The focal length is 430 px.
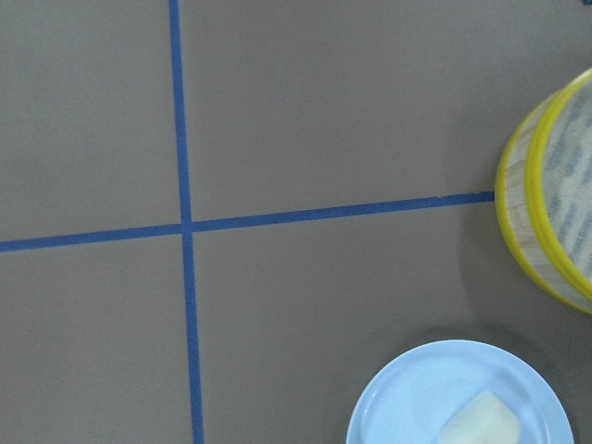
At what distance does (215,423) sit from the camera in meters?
0.385

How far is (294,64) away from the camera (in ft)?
1.371

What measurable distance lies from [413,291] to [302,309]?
102 millimetres

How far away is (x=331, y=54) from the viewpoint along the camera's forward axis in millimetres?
417

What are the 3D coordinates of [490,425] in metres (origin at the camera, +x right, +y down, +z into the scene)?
(0.165, 0.171, 0.363)

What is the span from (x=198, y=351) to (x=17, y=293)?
0.182 metres

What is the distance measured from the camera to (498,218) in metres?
0.392

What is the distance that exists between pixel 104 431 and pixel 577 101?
510 mm

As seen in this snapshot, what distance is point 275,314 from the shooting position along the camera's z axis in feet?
1.289

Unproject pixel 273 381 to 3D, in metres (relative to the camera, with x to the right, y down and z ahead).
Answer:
(-0.020, 0.142, 0.387)

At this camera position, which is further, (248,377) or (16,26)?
(16,26)

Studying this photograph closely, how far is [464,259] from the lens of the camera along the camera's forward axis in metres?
0.390

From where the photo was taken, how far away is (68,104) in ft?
1.387

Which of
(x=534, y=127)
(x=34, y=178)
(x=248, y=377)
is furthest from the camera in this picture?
(x=34, y=178)

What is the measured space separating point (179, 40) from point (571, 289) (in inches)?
16.39

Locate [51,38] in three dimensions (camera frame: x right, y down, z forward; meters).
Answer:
(-0.247, -0.187, 0.432)

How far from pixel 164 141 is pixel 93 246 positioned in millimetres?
120

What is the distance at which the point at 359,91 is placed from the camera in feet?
1.352

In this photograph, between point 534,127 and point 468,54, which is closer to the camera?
point 534,127

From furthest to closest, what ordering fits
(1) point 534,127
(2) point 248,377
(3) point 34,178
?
(3) point 34,178, (2) point 248,377, (1) point 534,127

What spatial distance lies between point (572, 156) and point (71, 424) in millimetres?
503

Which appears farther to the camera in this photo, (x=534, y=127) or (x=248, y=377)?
(x=248, y=377)

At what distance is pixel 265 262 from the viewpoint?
0.398 m
